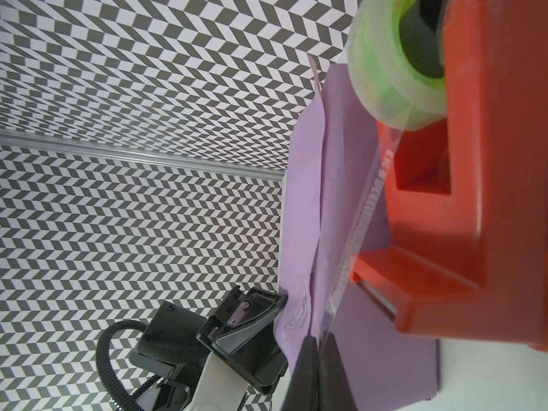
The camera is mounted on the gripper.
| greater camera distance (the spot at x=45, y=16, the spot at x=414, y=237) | The spot at x=45, y=16. |
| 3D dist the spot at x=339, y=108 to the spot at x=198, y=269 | 30.6 inches. |
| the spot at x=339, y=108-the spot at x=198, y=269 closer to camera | The spot at x=339, y=108. |
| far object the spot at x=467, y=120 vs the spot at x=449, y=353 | The spot at x=449, y=353. |
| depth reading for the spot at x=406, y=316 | 2.6 inches. |
